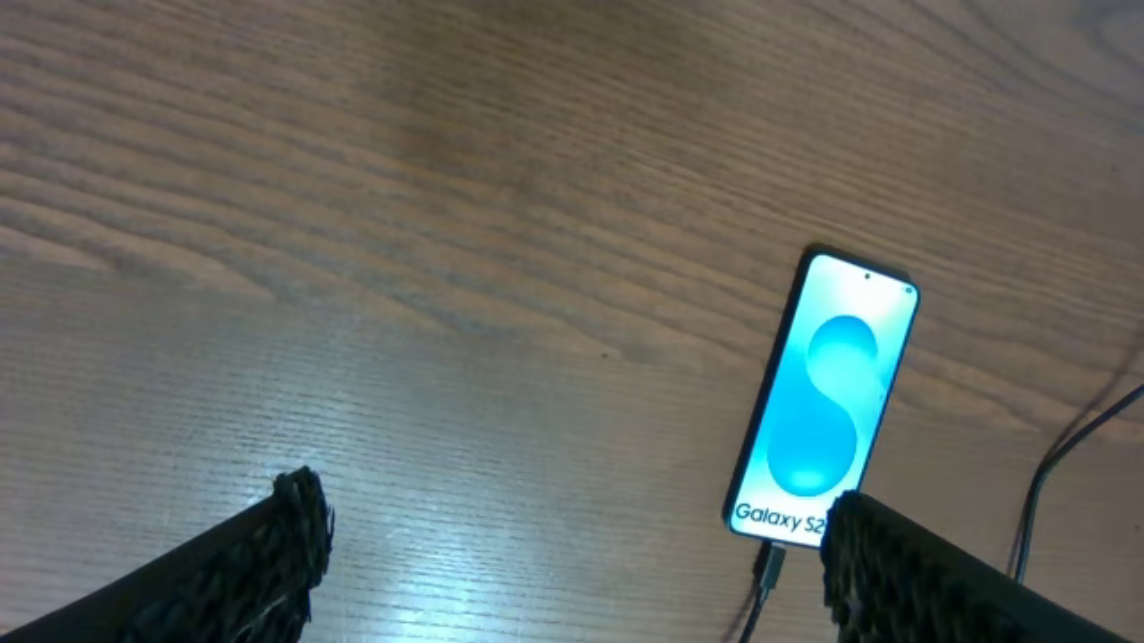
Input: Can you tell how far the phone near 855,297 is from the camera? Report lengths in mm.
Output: The depth is 310 mm.
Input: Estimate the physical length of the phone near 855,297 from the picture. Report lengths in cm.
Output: Somewhere around 15.9 cm.
